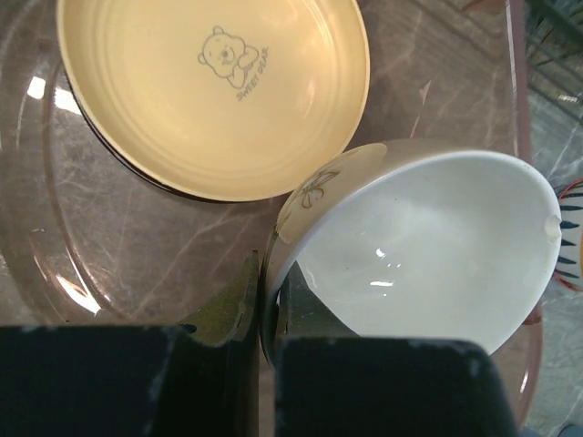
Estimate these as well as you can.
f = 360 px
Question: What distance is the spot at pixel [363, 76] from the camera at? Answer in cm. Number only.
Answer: 26

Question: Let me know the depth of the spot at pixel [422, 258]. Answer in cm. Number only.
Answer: 17

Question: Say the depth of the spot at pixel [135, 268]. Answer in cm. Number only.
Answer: 28

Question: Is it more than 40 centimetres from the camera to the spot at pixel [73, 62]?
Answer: No.

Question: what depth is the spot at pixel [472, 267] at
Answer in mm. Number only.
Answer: 164

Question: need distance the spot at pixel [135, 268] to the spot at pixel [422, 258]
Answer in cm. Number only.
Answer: 21

